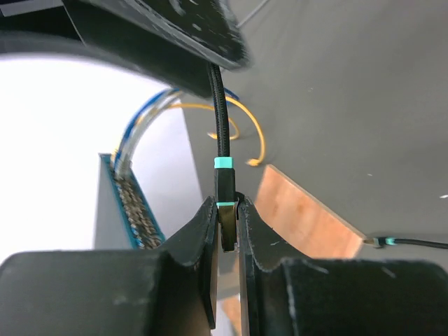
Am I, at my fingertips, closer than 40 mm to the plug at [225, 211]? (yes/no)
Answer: yes
